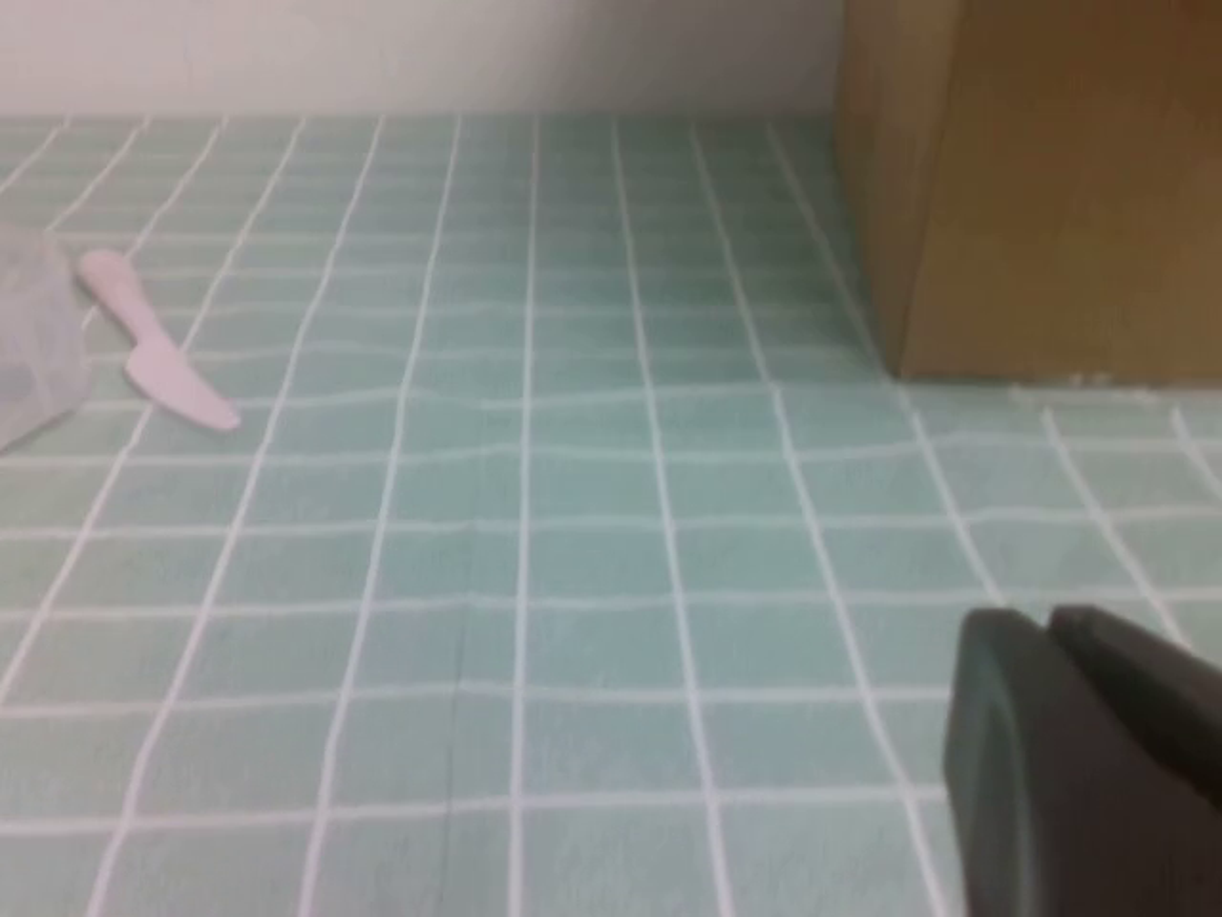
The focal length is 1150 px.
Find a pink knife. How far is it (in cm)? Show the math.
Location: (151, 363)
Edge pixels: (124, 365), (168, 334)
Size in the image = √((168 - 124)² + (365 - 334)²) = 54 px
Actual size ≈ 2.3 cm
Depth = focal length · actual size / size in the image = 1150 · 2.3 / 54 = 49.0 cm
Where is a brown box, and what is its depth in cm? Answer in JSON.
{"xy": [1032, 170], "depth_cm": 39.8}
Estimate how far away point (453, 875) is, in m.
0.268
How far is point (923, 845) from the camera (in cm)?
27.4
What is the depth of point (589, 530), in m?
0.376
